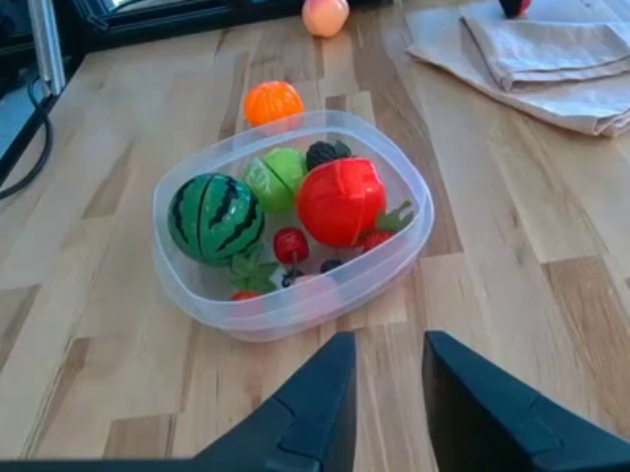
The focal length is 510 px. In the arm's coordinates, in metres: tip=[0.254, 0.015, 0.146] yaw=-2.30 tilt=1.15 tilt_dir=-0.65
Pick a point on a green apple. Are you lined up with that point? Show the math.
Green apple: pixel (277, 174)
Where the gripper would land if lowered vertically: below the picture
Error right in the picture ≈ -0.073 m
Error up in the picture ≈ 0.208 m
Picture right, in the arm's axes = (cos(yaw), sin(yaw)) = (cos(-2.30), sin(-2.30)) = (-0.666, -0.746)
Picture up, in the arm's axes = (-sin(yaw), cos(yaw)) = (0.746, -0.666)
Move = error right · picture right + error up · picture up = -0.073 · (-0.666, -0.746) + 0.208 · (0.746, -0.666) = (0.204, -0.084) m
New position = tip + move = (0.254, 0.015) + (0.204, -0.084) = (0.458, -0.069) m
Length of the move = √(0.204² + (-0.084)²) = 0.221 m
Lined up (within 0.02 m)? 0.221 ≥ 0.02, so no
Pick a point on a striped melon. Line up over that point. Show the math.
Striped melon: pixel (217, 213)
Where the gripper would land if lowered vertically: below the picture
Error right in the picture ≈ -0.105 m
Error up in the picture ≈ 0.172 m
Picture right, in the arm's axes = (cos(yaw), sin(yaw)) = (cos(-2.30), sin(-2.30)) = (-0.666, -0.746)
Picture up, in the arm's axes = (-sin(yaw), cos(yaw)) = (0.746, -0.666)
Move = error right · picture right + error up · picture up = -0.105 · (-0.666, -0.746) + 0.172 · (0.746, -0.666) = (0.198, -0.036) m
New position = tip + move = (0.254, 0.015) + (0.198, -0.036) = (0.452, -0.021) m
Length of the move = √(0.198² + (-0.036)²) = 0.201 m
Already lined up (within 0.02 m)? 0.201 ≥ 0.02, so no
